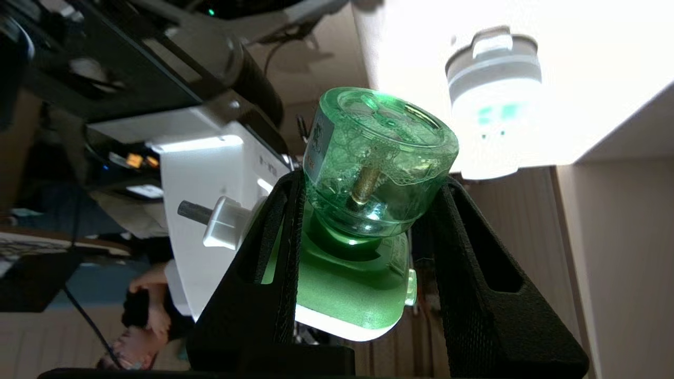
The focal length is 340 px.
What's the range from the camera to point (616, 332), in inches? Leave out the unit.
12.8
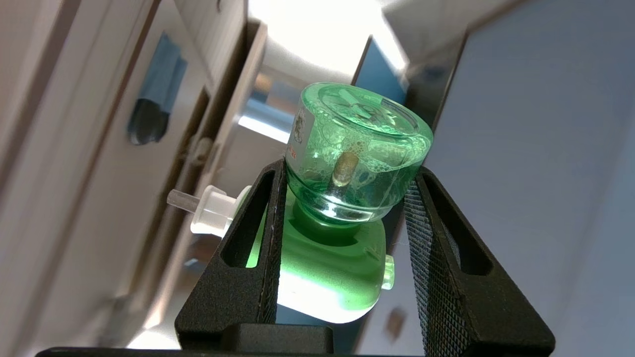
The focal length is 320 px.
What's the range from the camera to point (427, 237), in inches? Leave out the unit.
3.5
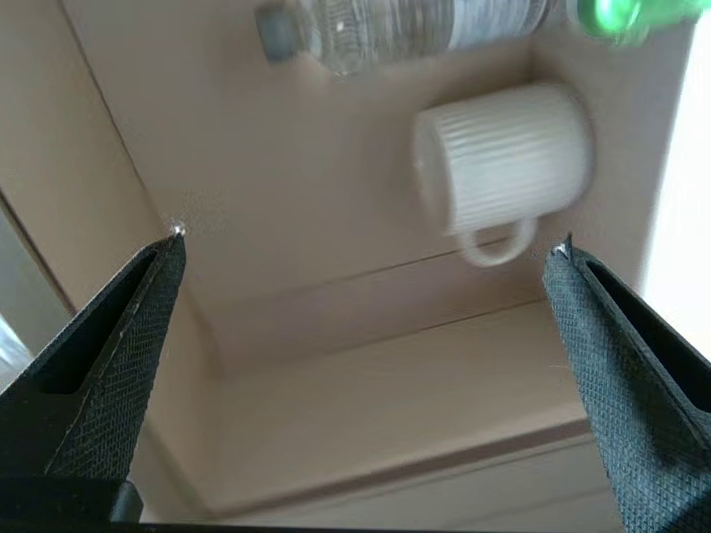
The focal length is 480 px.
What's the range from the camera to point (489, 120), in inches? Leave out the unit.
12.6
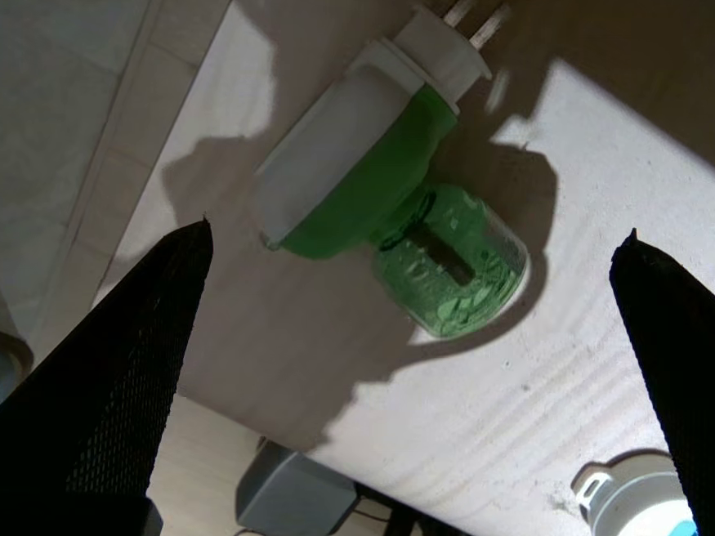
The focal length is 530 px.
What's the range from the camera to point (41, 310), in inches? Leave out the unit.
47.1
